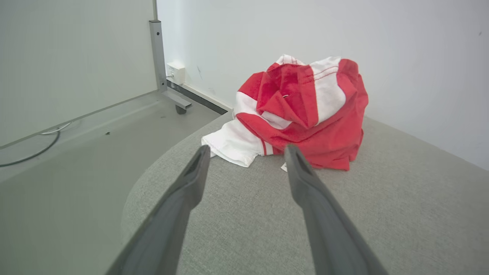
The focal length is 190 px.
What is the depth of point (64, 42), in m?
0.499
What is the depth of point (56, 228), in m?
0.444
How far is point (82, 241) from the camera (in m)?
0.439
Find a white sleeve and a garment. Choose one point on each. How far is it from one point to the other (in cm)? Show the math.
White sleeve: pixel (235, 144), depth ≈ 27.1 cm
Garment: pixel (303, 101), depth ≈ 19.9 cm
Gap across the image ≈ 8.9 cm
Depth gap = 27.1 − 19.9 = 7.2 cm
Distance = √(gap across the image² + depth gap²) = √(8.9² + 7.2²) = 11.4 cm
